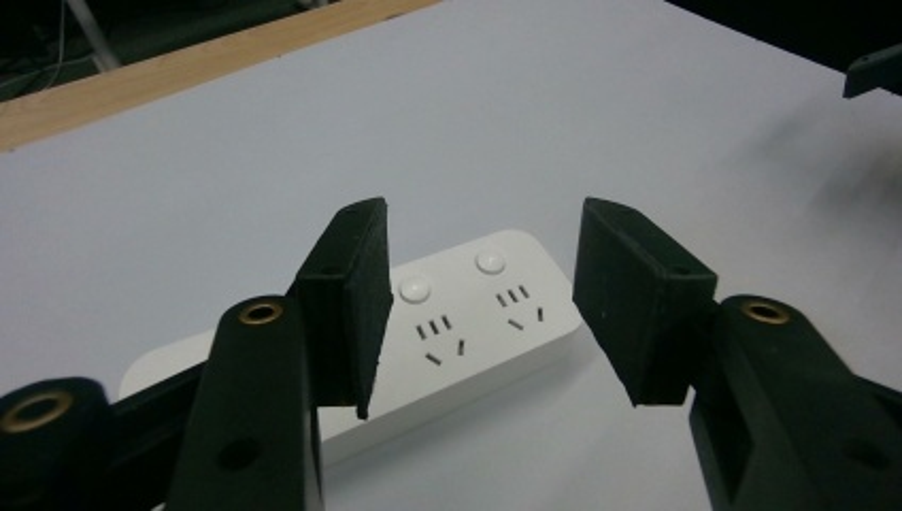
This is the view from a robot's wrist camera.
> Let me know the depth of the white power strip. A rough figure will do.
22 cm
